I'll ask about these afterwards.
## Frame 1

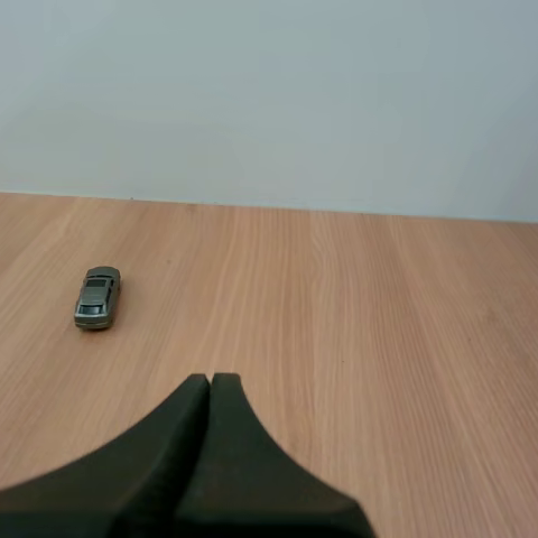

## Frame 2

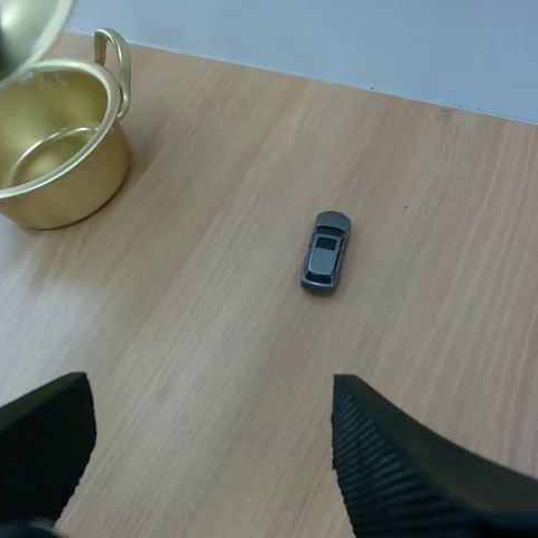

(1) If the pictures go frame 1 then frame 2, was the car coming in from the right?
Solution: no
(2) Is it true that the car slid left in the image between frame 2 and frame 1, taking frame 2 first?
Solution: yes
